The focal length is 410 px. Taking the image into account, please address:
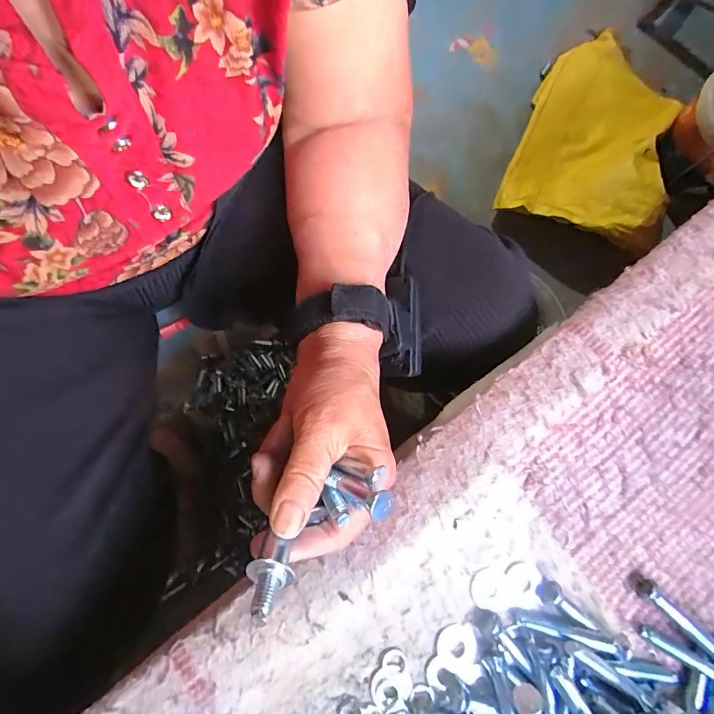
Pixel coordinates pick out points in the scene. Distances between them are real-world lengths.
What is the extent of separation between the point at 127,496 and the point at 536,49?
1181mm

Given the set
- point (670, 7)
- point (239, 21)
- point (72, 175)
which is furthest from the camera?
point (670, 7)

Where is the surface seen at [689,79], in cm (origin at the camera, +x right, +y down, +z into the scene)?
(64.7, -53.9, 80.3)

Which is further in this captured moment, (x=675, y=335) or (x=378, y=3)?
(x=675, y=335)

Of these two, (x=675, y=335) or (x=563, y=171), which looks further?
(x=563, y=171)

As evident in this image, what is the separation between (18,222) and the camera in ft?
0.729

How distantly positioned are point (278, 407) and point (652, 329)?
525mm

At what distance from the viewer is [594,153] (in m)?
0.816

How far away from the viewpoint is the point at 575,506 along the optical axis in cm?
24.9

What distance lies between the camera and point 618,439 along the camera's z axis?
0.255 meters

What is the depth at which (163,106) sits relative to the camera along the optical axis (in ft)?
0.741

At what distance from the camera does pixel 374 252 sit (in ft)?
0.889

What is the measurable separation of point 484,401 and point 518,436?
2.8cm

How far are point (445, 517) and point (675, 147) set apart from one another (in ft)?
3.116

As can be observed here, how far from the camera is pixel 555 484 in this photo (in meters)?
0.248

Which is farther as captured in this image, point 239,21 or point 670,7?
point 670,7

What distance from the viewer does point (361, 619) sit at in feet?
0.742

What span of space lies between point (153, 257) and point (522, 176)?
0.713 m

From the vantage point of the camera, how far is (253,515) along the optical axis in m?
0.654

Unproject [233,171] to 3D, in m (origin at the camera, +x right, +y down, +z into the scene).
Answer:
(-0.089, -0.134, 0.298)

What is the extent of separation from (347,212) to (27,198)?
0.580 ft

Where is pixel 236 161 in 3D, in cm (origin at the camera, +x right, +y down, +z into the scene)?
(-8.5, -13.8, 29.3)

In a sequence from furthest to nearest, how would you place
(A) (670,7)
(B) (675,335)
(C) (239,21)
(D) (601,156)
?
1. (A) (670,7)
2. (D) (601,156)
3. (B) (675,335)
4. (C) (239,21)
